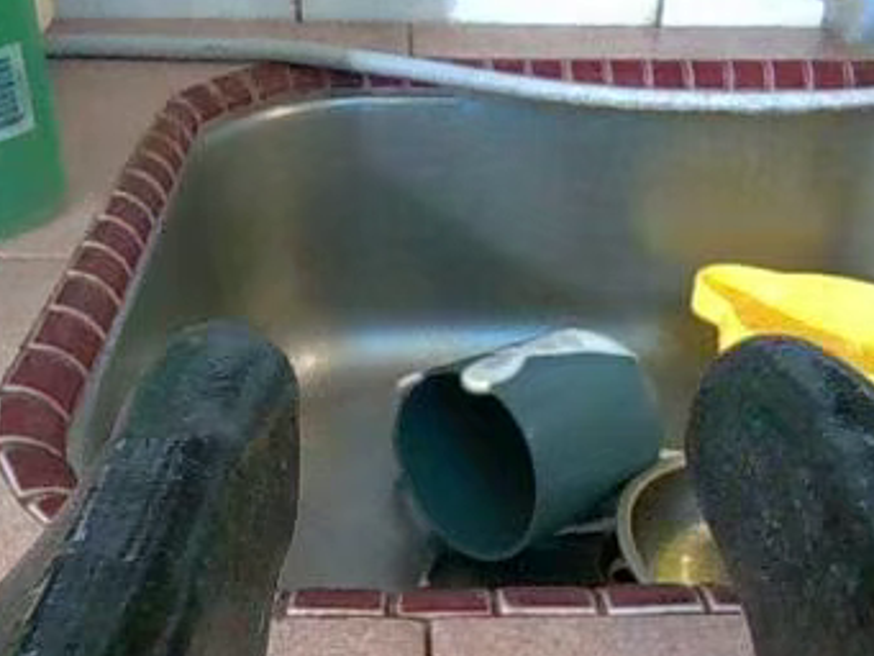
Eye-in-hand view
| the dark teal cup breadth | 8 cm |
| the dark teal cup depth from viewpoint | 42 cm |
| length of the dark teal cup | 11 cm |
